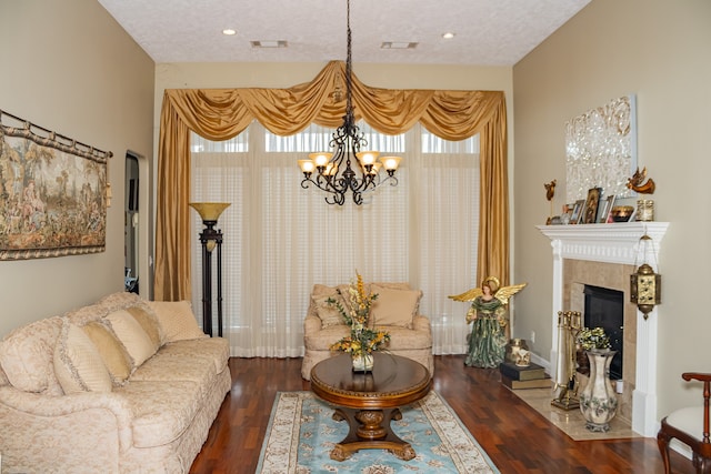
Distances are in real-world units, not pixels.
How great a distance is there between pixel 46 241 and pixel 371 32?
11.1 ft

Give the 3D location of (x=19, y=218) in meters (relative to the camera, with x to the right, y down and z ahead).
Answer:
(-2.02, -0.11, 3.15)

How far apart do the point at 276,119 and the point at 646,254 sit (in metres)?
3.91

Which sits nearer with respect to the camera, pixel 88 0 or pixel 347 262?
pixel 88 0

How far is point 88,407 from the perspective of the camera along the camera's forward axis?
270 centimetres

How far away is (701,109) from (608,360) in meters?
1.78

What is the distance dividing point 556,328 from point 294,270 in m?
2.85

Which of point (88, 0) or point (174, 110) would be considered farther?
point (174, 110)

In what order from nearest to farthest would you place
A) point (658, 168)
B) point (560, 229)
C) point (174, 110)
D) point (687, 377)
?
1. point (687, 377)
2. point (658, 168)
3. point (560, 229)
4. point (174, 110)

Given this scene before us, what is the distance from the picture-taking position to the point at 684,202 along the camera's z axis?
3383 mm

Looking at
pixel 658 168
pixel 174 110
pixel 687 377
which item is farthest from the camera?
pixel 174 110

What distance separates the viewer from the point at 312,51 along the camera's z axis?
559 centimetres

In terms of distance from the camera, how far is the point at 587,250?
443cm

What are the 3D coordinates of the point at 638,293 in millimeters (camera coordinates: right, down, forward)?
(1936, 388, 3596)

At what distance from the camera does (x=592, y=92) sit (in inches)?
176

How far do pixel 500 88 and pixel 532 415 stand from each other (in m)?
3.78

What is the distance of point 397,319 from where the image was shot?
5.36 meters

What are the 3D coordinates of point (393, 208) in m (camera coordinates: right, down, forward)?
(0.45, -0.34, 6.11)

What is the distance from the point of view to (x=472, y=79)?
613 centimetres

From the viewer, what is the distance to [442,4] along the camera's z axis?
4473 mm

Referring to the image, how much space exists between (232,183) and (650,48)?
4.24 meters

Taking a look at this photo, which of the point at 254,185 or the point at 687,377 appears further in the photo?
the point at 254,185

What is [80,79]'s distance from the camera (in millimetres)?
4039
